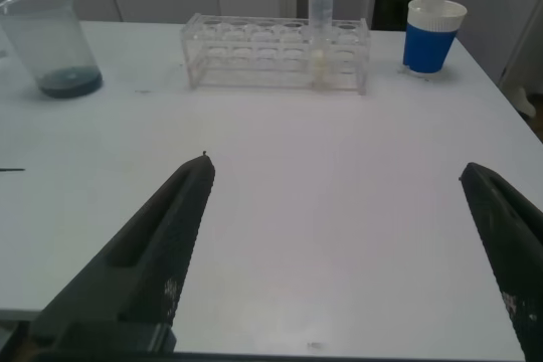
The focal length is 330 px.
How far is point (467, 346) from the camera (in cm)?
21.5
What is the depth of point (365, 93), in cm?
44.5
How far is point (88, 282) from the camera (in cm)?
7.0
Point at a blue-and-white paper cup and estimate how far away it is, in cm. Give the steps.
Location: (431, 26)
Endpoints: (406, 34), (452, 39)
Apparent size = √((452 - 406)² + (39 - 34)²) = 46 px
Physical size ≈ 6.2 cm
Depth = focal length · physical size / apparent size = 330 · 6.2 / 46 = 44.5 cm
